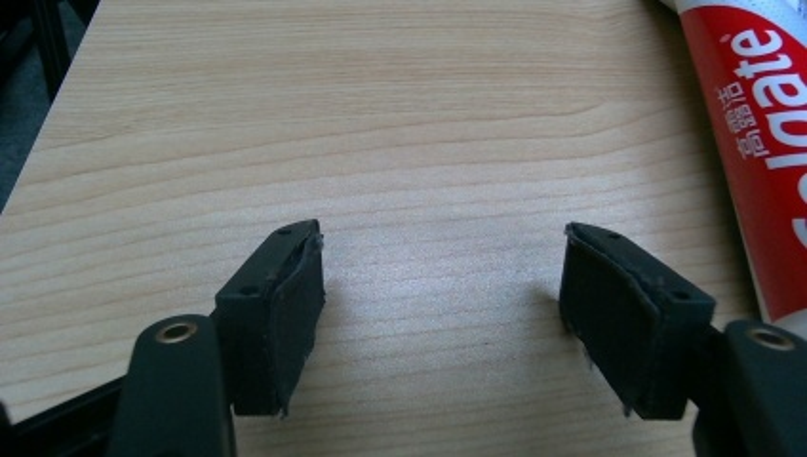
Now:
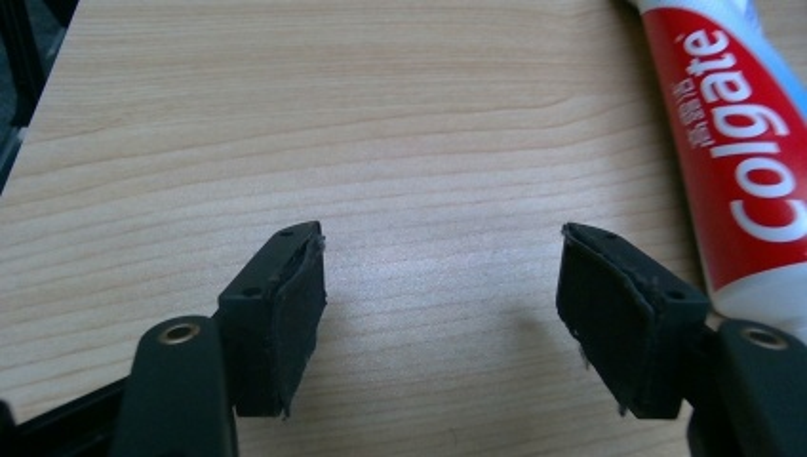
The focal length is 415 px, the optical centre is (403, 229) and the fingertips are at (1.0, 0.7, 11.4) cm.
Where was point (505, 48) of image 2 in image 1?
[529, 53]
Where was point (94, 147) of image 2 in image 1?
[101, 154]
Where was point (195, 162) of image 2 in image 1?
[202, 170]
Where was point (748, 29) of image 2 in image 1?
[804, 27]
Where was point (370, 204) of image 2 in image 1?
[384, 216]
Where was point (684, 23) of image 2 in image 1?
[730, 22]
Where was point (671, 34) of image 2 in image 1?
[715, 34]
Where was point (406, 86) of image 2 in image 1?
[424, 92]
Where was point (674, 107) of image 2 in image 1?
[720, 114]
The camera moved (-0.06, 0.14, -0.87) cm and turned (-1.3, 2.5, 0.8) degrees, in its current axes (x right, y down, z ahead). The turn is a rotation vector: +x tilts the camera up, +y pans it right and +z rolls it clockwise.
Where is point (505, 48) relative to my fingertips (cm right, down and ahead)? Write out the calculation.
Match in image 1: (529, 53)
Lens distortion: small
Corrected for the turn = (529, 53) rotated by (1.3, -2.5, -0.8) degrees = (508, 42)
Disparity in y = 42 - 48 = -6 px, too small to triangulate
Estimated depth ≈ 16.5 cm
Right of the camera = (x - centre x) * depth / focal length = (505 - 403) * 16.5 / 415 = 4.1 cm
Down from the camera = (y - centre y) * depth / focal length = (48 - 229) * 16.5 / 415 = -7.2 cm
From the fingertips = (right, down, depth) - fingertips = (4.1, -7.2, 16.5) - (1.0, 0.7, 11.4) = (3.1, -7.9, 5.1) cm
Would the fingertips close on that exact spot? no
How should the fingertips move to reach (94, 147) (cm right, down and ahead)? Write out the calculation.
Match in image 1: (101, 154)
Lens distortion: small
Corrected for the turn = (101, 154) rotated by (1.3, -2.5, -0.8) degrees = (70, 146)
Disparity in x = 70 - 94 = -24 px
Pixels from centre = 70 - 403 = -333 px
Depth = (focal length * move right - pixels from centre * move ahead) / disparity = (415 * (-0.06) - (-333) * (-0.87)) / (-24) = (-24.9 - 289.71) / (-24) = -314.61 / (-24) = 13.1 cm
Right of the camera = (x - centre x) * depth / focal length = (94 - 403) * 13.1 / 415 = -9.8 cm
Down from the camera = (y - centre y) * depth / focal length = (147 - 229) * 13.1 / 415 = -2.6 cm
From the fingertips = (right, down, depth) - fingertips = (-9.8, -2.6, 13.1) - (1.0, 0.7, 11.4) = (-10.8, -3.3, 1.7) cm
Would the fingertips close on that exact spot? no
